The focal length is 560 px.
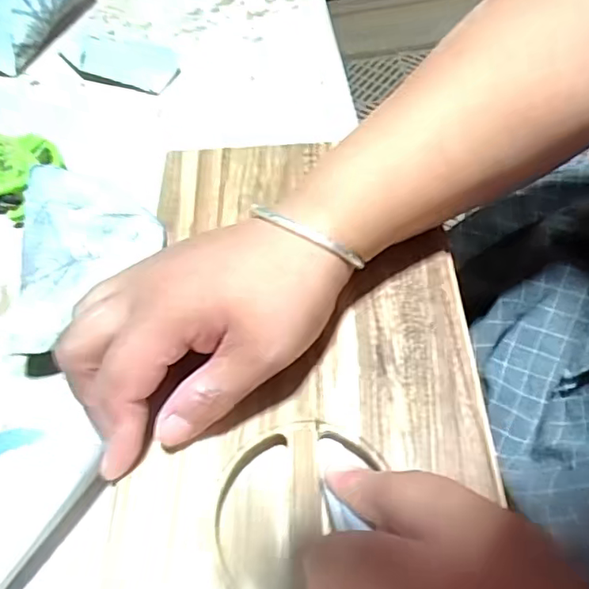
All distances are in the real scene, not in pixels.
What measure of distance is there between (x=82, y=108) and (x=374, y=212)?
0.281 meters

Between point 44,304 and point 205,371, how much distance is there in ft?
0.349

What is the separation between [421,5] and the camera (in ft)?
6.176

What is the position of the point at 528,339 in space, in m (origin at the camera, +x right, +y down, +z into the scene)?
(0.162, 0.031, 0.381)

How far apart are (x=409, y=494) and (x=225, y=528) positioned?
0.287ft

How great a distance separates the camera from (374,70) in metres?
1.632

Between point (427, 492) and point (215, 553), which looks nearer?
point (427, 492)

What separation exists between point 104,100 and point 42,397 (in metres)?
0.237

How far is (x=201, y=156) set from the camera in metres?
0.342

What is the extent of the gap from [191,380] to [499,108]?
0.176 m

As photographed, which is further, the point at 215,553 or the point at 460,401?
the point at 460,401

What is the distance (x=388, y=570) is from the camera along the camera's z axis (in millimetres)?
155

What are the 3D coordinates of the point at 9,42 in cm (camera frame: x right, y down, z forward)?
(-21.4, -19.0, 42.8)

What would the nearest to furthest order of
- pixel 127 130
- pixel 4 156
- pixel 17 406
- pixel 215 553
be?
pixel 215 553 < pixel 17 406 < pixel 4 156 < pixel 127 130

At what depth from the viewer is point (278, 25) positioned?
1.464 ft

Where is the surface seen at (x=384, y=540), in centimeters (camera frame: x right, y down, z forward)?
(2.7, 7.3, 16.5)

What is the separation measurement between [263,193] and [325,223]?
0.318 ft

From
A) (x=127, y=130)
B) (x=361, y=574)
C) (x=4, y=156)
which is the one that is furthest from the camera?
(x=127, y=130)

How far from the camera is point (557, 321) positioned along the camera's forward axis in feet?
1.230

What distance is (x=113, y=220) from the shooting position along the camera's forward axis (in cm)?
30.4

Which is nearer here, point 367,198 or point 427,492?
point 427,492

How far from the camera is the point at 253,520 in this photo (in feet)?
0.752

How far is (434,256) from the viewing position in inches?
11.18
